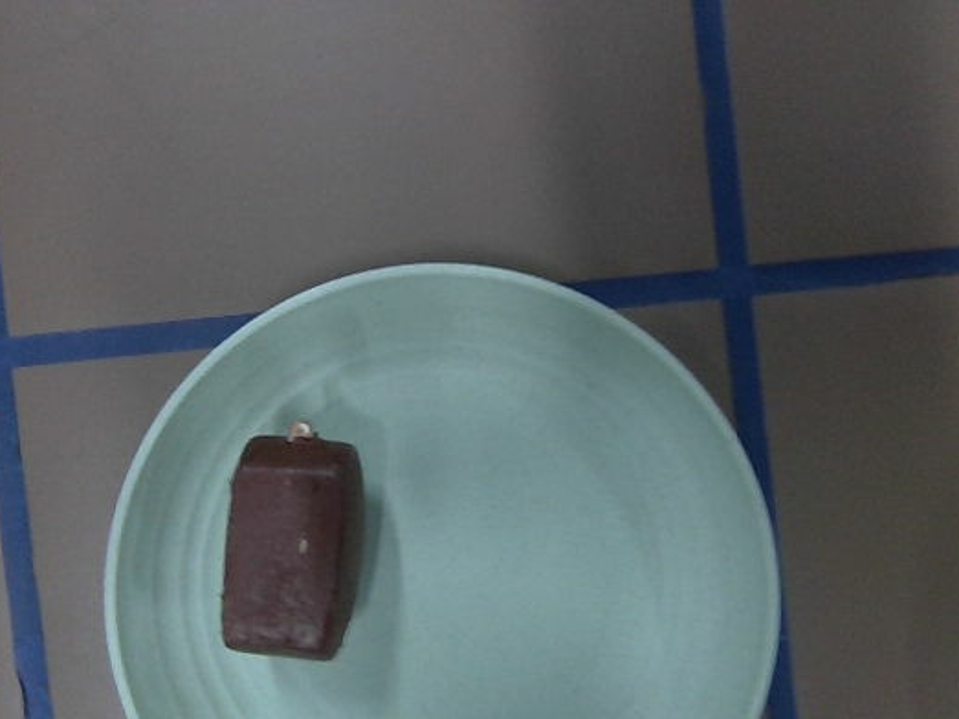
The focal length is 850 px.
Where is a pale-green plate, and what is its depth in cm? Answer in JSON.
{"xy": [536, 707], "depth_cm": 27.4}
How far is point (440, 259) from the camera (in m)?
0.27
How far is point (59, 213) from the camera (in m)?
0.27
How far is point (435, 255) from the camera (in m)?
0.27
